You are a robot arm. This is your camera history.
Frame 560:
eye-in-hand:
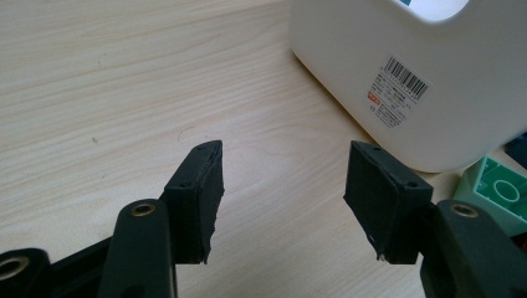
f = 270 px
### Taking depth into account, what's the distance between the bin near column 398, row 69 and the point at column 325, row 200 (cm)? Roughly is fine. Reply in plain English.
Estimated: 8 centimeters.

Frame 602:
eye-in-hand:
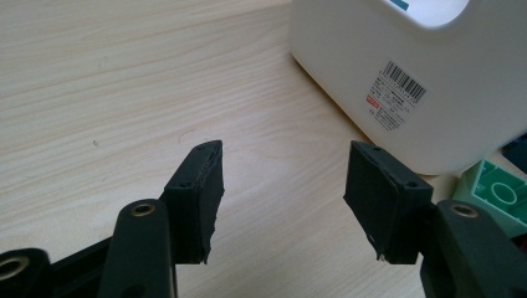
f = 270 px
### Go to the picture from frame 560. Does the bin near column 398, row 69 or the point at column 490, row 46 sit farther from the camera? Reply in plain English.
Looks like the bin near column 398, row 69.

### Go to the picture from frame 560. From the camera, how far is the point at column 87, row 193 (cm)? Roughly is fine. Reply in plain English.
It's 15 centimeters away.

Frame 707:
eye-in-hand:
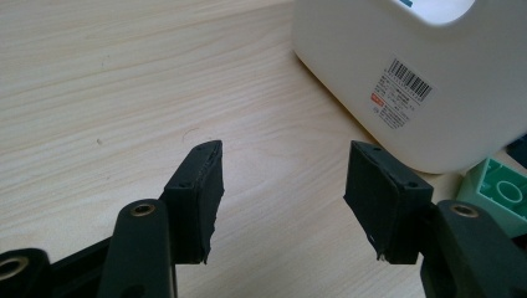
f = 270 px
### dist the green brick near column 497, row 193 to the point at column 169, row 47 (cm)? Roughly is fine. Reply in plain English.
I get 25 centimeters.

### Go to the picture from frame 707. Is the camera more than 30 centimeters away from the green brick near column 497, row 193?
no

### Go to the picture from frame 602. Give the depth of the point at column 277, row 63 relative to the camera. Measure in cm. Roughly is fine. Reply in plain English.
23 centimeters or so.

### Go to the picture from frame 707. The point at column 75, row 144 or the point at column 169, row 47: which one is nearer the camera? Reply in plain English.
The point at column 75, row 144 is closest.

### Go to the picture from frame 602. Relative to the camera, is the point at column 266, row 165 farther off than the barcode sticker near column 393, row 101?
yes

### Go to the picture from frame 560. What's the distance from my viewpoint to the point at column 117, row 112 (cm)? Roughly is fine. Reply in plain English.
Its depth is about 19 centimeters.

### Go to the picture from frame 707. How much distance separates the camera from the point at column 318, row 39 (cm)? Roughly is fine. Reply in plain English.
The point at column 318, row 39 sits about 19 centimeters away.

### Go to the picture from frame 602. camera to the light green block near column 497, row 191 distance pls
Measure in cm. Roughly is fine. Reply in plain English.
Approximately 15 centimeters.

